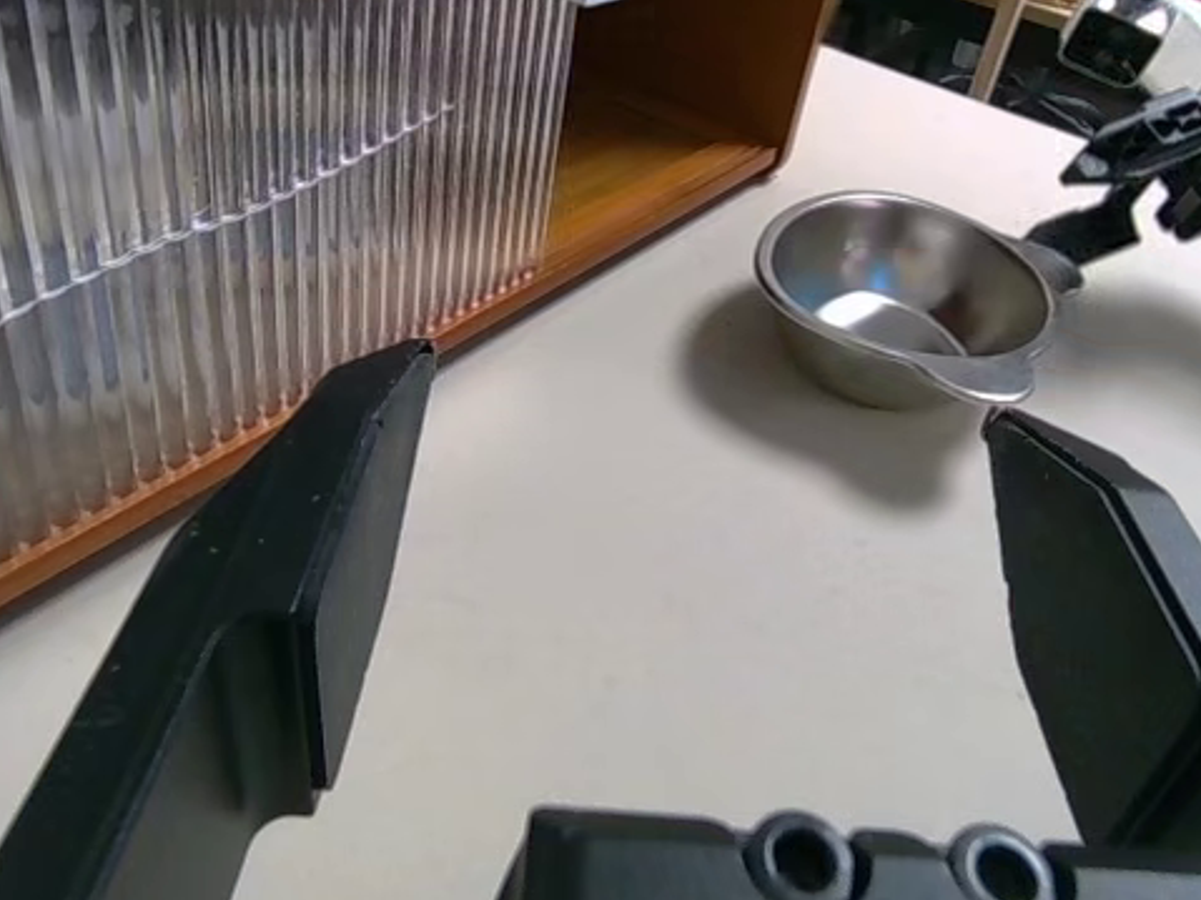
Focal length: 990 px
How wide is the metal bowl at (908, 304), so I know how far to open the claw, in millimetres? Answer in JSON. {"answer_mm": 109}
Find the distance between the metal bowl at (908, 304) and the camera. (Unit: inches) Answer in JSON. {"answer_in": 17.3}
